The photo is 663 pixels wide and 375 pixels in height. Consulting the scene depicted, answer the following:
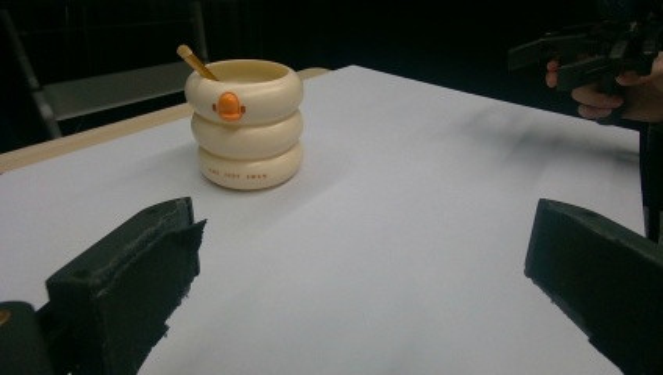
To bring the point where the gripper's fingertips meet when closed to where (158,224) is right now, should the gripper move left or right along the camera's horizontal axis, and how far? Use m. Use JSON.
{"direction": "left", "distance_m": 0.047}

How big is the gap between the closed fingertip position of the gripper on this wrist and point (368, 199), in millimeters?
206

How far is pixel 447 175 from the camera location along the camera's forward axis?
14.28 inches

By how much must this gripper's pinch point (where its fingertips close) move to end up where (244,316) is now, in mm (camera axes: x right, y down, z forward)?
(-62, 72, 92)

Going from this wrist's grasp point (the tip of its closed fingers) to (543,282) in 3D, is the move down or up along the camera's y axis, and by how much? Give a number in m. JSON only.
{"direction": "down", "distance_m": 0.018}

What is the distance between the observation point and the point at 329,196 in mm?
317

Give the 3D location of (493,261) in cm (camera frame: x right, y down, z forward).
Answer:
(12.5, 5.8, 25.8)

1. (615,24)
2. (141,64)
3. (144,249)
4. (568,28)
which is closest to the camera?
(144,249)

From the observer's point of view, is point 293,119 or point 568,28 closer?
point 293,119

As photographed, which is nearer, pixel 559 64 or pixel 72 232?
pixel 72 232

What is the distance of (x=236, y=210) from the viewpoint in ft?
0.956

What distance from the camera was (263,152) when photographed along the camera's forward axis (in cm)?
29.2

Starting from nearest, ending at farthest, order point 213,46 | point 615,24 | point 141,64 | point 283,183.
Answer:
1. point 283,183
2. point 615,24
3. point 141,64
4. point 213,46

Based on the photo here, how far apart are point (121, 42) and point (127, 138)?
152.9 centimetres

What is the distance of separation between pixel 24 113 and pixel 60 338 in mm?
1748

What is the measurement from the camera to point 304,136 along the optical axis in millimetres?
419

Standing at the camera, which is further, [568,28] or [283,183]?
[568,28]

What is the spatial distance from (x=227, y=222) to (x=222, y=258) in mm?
40

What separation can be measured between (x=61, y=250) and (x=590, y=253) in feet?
0.985

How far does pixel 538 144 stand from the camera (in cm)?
44.7

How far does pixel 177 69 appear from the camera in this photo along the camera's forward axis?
66.86 inches

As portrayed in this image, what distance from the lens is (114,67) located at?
160.2 cm

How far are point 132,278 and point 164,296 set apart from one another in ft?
0.040

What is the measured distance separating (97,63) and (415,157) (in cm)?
172.1

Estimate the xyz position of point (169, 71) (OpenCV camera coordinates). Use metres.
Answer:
(-0.797, -0.576, 1.677)

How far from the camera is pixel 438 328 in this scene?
207 millimetres

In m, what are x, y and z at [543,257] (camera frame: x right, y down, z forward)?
(0.054, 0.018, 0.086)
